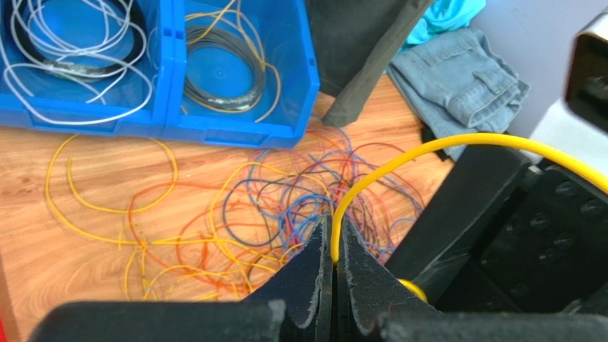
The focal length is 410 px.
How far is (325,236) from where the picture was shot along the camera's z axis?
0.12 metres

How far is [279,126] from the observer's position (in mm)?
478

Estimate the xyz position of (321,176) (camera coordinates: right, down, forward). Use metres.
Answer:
(0.024, 0.008, 0.540)

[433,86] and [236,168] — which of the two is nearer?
[236,168]

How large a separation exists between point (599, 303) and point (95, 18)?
0.54m

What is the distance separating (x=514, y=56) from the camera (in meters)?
0.74

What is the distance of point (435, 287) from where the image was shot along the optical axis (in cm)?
15.5

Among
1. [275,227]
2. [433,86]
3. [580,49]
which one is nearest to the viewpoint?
[580,49]

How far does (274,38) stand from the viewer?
0.55 metres

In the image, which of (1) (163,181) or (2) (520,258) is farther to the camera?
(1) (163,181)

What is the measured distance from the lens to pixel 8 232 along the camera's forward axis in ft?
1.24

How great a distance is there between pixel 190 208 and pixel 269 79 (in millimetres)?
202

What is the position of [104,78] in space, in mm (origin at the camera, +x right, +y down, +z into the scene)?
(-211, -98, 456)

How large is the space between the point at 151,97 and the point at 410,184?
374 mm

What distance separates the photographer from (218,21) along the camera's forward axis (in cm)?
56.9

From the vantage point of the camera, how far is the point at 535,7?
2.265 feet

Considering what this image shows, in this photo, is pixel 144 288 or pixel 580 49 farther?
pixel 144 288

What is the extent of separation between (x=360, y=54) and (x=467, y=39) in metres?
0.35

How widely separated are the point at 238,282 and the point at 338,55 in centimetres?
30.5

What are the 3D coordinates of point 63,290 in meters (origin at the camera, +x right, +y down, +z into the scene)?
(-0.209, 0.105, 0.375)

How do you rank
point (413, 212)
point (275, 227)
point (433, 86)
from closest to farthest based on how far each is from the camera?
point (275, 227), point (413, 212), point (433, 86)

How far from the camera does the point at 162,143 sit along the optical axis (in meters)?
0.47

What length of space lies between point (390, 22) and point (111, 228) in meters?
0.35
